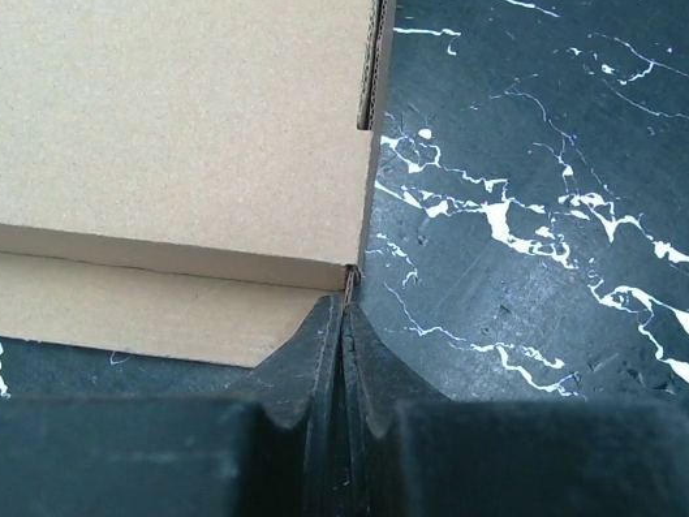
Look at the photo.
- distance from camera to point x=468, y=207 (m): 0.176
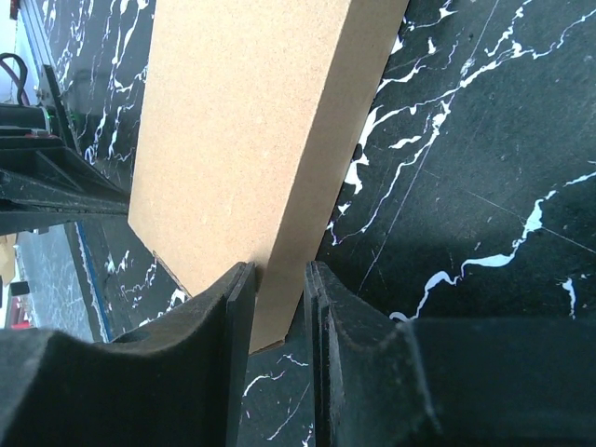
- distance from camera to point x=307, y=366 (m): 0.176
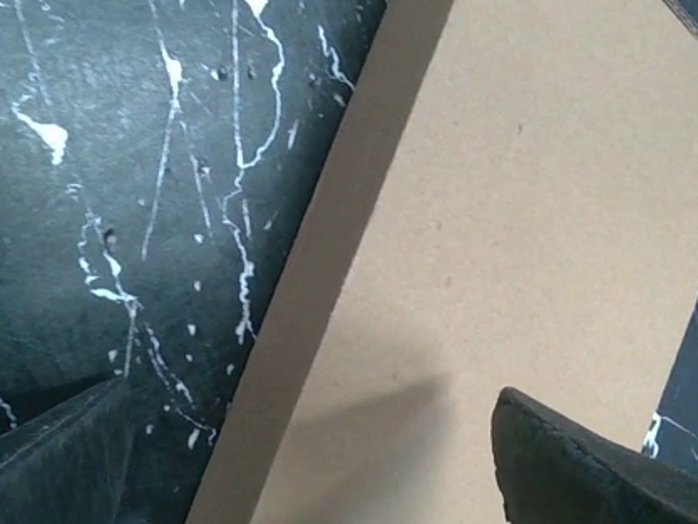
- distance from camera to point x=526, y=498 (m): 0.123
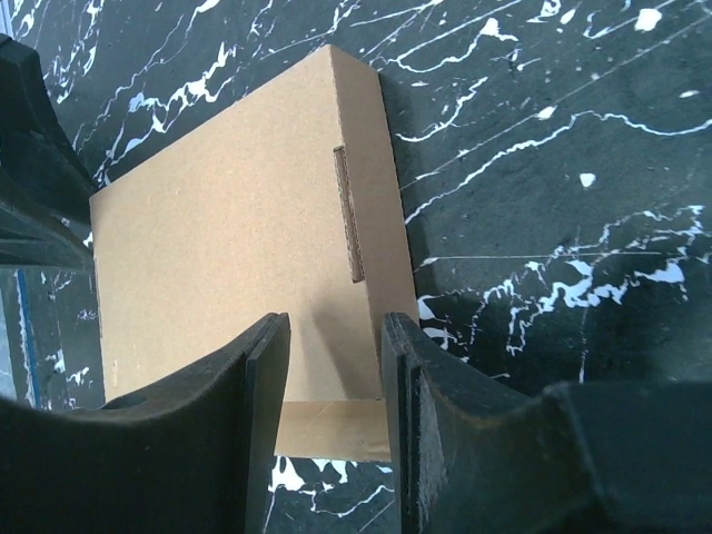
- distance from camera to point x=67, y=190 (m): 0.279
